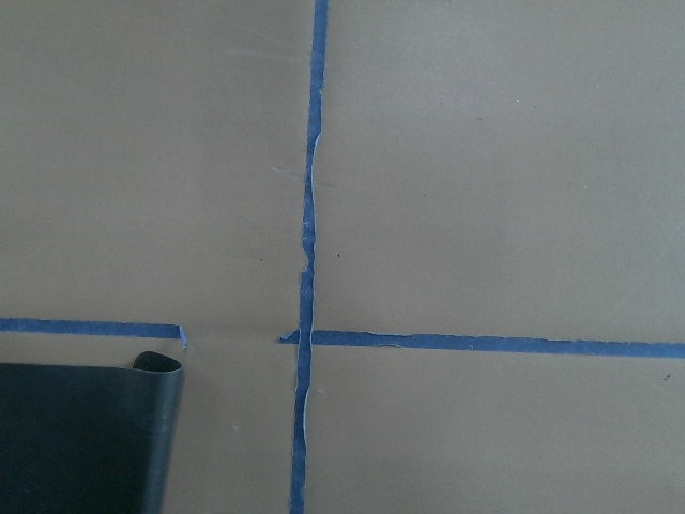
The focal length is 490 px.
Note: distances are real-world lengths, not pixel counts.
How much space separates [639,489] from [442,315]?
6.76 inches

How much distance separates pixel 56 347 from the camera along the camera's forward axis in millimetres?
355

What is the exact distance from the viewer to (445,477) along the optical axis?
0.333 meters

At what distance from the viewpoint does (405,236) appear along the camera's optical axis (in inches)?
13.58

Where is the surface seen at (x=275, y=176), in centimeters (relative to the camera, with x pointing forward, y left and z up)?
(35.3, 4.9, 5.7)

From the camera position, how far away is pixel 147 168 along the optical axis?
36.0cm

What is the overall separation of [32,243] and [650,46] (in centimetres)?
46.2

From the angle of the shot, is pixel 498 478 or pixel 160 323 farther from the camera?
pixel 160 323

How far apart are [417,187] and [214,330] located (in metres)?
0.175

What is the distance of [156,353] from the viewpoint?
35.1cm

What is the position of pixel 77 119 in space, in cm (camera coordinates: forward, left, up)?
(36.5, 19.7, 10.1)

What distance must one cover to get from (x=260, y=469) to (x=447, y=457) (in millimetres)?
128

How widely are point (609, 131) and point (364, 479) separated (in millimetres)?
292

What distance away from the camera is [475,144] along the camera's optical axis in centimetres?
34.6

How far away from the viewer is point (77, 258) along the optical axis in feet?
1.177

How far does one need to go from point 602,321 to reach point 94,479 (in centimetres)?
36.5

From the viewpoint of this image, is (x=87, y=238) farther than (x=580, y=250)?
Yes

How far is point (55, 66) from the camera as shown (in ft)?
1.211

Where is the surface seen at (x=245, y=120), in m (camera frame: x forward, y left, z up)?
(0.357, 0.071, 0.097)

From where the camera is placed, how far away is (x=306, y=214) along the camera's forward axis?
1.149ft

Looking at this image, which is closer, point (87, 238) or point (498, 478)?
point (498, 478)
